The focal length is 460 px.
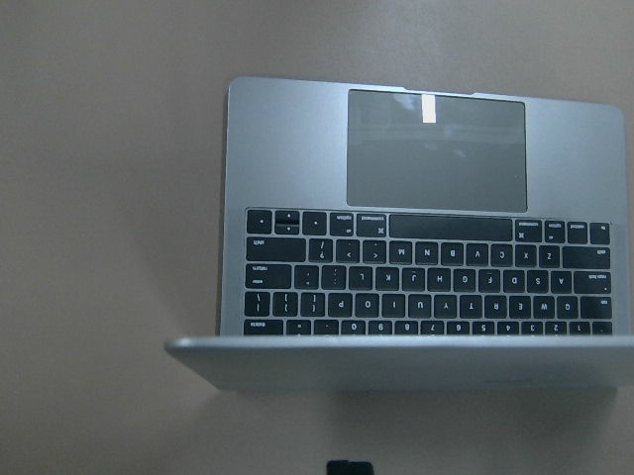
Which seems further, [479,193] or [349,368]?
[479,193]

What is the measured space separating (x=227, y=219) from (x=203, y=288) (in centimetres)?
5.0

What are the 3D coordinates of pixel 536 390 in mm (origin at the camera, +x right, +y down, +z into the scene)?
(163, 112, 342)

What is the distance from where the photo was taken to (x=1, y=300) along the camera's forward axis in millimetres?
300

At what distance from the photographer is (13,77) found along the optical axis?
12.24 inches

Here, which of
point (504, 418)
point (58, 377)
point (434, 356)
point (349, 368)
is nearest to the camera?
point (434, 356)

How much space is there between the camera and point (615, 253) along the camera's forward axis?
349 millimetres

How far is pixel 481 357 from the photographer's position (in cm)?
14.7

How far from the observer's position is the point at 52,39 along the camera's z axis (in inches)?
12.44

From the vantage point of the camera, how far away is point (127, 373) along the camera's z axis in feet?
1.005

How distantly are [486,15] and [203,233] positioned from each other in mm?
275

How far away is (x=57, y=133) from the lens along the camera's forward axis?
31.2 cm

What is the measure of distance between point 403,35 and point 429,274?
7.17 inches

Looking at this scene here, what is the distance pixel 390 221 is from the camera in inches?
12.88

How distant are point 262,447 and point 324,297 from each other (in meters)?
0.111

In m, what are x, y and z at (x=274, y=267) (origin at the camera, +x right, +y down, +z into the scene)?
(-0.029, 0.019, 0.316)

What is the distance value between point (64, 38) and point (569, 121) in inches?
14.66

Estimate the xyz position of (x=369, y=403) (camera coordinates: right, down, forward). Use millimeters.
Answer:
(36, 115, 325)

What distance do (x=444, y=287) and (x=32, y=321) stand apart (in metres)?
0.279

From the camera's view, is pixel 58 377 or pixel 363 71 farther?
pixel 363 71

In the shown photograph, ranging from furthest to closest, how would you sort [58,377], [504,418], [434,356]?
[504,418], [58,377], [434,356]

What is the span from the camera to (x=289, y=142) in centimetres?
32.4

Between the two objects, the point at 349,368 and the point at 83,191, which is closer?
the point at 349,368
